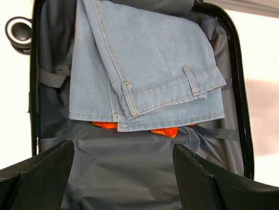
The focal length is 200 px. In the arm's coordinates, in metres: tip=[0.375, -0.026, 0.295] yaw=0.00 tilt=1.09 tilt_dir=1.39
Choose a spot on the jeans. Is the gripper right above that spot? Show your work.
Jeans: at (145, 66)
Spot straight below the gripper: (84, 153)
Offset right in the picture: about 0.088 m
Offset up in the picture: about 0.150 m
Picture right, in the arm's axes = (cos(yaw), sin(yaw)) = (cos(0.00), sin(0.00)) = (1.000, 0.000)
Picture up, in the arm's axes = (-sin(yaw), cos(yaw)) = (0.000, 1.000)
Move = offset right * picture right + offset up * picture up = 0.088 * (1.000, 0.000) + 0.150 * (0.000, 1.000) = (0.088, 0.150) m
Goal = tip + move = (0.375, -0.026) + (0.088, 0.150) = (0.463, 0.124) m
Distance to move = sqrt(0.088^2 + 0.150^2) = 0.174 m
Lined up (within 0.02 m)? 0.174 >= 0.02, so no
